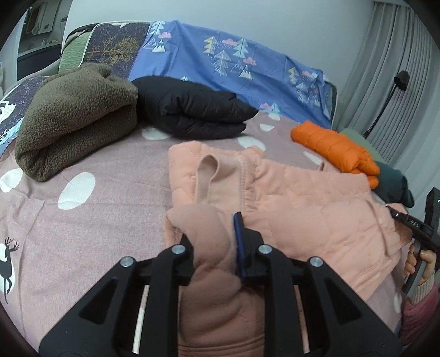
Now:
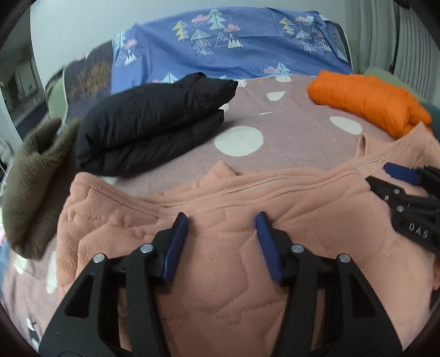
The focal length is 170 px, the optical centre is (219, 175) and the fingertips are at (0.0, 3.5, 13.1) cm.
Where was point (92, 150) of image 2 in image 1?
[176, 108]
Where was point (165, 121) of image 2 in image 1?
[219, 115]
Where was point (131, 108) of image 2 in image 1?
[203, 96]
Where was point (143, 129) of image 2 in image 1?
[206, 113]
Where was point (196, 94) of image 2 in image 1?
[236, 107]
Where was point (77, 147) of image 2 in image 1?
[166, 100]
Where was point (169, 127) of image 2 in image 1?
[218, 120]
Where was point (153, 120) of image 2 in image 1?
[213, 111]
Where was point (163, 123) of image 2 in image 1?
[217, 116]
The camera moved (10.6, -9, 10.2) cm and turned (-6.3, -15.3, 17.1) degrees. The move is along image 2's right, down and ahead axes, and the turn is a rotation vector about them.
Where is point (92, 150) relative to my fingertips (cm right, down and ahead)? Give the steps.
In image 1: (176, 108)
Lens distortion: too large to triangulate
Depth by eye ≈ 15.1 cm
Right of the camera ≈ -14.3 cm
Down from the camera ≈ -2.9 cm
Offset = (right, down, depth) - fingertips = (-14.3, -2.9, 15.1) - (0.0, 3.5, 13.1) = (-14.3, -6.4, 2.0) cm
Between the fingers? no
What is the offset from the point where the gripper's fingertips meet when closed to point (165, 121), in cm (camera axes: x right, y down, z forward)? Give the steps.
In image 1: (219, 115)
Lens distortion: small
With the camera's turn undone = (219, 115) rotated by (6.3, 15.3, -17.1) degrees = (244, 87)
Shift in x = 244 - 165 = 79 px
Pixels from centre = 244 - 219 = 25 px
Depth = (focal length · move right - pixels from centre · move ahead) / shift = (170 · 10.6 - 25 · 10.2) / 79 = (1802 - 255) / 79 = 1547 / 79 = 19.6 cm
Right of the camera ≈ -6.7 cm
Down from the camera ≈ -6.8 cm
Offset = (right, down, depth) - fingertips = (-6.7, -6.8, 19.6) - (0.0, 3.5, 13.1) = (-6.7, -10.3, 6.5) cm
Between the fingers? no
